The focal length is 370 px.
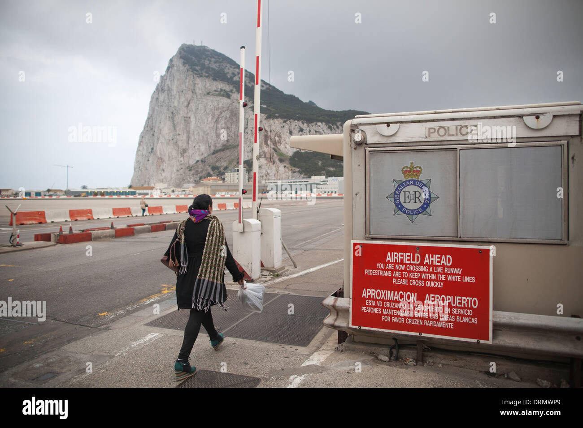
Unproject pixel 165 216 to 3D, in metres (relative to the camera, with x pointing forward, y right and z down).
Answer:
(29.03, -9.87, 0.16)

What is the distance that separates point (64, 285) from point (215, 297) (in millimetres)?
5284

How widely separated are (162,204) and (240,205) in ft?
145

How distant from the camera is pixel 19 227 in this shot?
19906 mm

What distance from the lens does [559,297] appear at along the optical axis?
3.31 m

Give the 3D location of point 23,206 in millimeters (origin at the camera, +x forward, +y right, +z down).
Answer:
(38875, -28107, -822)

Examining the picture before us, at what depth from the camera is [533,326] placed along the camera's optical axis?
10.6 feet

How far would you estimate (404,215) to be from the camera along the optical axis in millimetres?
3768

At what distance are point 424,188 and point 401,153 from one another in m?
0.42

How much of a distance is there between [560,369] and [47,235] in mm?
15125

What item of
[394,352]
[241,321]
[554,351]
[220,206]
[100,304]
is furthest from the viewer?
[220,206]

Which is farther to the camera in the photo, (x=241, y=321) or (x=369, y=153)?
(x=241, y=321)

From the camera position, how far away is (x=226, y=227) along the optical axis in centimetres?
1816

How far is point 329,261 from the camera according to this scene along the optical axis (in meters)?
9.73

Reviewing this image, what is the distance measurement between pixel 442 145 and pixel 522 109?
742mm

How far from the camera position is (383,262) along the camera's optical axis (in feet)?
12.4

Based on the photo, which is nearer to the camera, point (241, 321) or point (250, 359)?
point (250, 359)

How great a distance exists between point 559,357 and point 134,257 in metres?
9.96

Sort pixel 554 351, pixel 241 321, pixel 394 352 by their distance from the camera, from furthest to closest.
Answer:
1. pixel 241 321
2. pixel 394 352
3. pixel 554 351

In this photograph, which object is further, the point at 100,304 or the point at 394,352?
the point at 100,304

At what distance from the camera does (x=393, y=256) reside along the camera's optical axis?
3.74 metres

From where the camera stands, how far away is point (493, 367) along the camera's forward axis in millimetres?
3436

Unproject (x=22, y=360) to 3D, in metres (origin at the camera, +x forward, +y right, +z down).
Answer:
(4.21, -3.05, 1.66)
